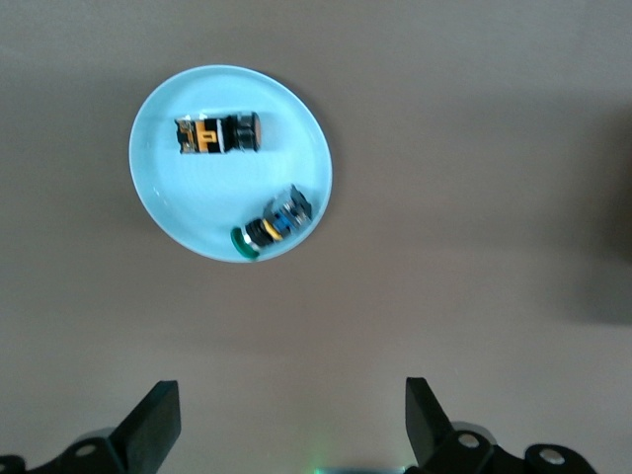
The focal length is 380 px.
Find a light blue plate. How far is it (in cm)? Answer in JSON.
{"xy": [198, 197], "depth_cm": 37.9}
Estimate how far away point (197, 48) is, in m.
0.322
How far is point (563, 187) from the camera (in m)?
0.374
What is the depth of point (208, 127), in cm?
31.5
